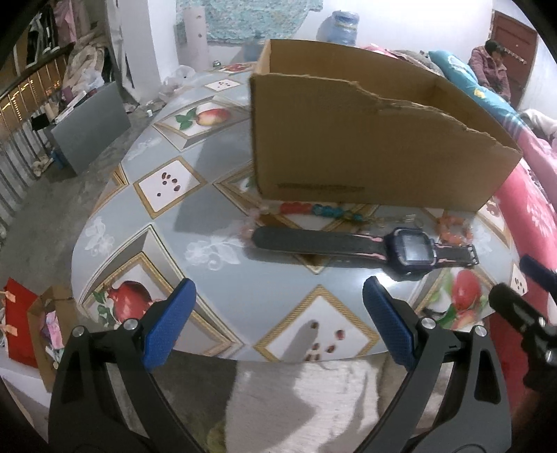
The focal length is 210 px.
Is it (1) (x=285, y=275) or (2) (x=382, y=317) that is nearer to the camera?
(2) (x=382, y=317)

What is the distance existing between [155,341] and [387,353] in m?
0.16

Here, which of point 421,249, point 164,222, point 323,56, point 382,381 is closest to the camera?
point 382,381

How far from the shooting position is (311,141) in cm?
13.9

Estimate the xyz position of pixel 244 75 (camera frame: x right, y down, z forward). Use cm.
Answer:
(-8.2, -34.1, 40.9)

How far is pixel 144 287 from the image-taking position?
0.474 feet

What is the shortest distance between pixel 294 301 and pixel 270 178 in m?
0.10

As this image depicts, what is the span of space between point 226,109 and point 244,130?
0.08 metres

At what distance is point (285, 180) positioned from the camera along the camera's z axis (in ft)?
0.57

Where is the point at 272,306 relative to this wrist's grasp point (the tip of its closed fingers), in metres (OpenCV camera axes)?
(-0.005, 0.026, 0.014)

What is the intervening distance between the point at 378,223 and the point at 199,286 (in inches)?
6.49

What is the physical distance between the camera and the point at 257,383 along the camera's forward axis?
122mm

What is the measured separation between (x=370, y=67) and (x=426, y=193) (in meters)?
0.25

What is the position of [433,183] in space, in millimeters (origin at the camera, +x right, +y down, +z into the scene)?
(149, -37, 166)

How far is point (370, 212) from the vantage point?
0.19 m

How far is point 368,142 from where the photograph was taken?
13.6cm

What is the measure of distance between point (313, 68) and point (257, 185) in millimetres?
248

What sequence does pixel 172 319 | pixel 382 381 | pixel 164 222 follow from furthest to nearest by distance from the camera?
1. pixel 164 222
2. pixel 382 381
3. pixel 172 319

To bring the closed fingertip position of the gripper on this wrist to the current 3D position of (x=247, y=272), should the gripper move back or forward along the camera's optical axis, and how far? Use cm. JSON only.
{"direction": "forward", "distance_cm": 2.7}

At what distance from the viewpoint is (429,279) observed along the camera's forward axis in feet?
0.50

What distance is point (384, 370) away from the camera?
0.405 feet

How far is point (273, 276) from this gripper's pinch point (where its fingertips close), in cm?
2.7

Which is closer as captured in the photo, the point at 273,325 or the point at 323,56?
the point at 273,325

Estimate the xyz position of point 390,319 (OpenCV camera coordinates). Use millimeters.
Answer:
(48, 43, 77)

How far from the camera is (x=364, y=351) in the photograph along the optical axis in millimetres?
131

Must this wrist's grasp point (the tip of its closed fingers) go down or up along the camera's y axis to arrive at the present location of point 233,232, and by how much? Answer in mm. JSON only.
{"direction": "up", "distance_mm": 25}
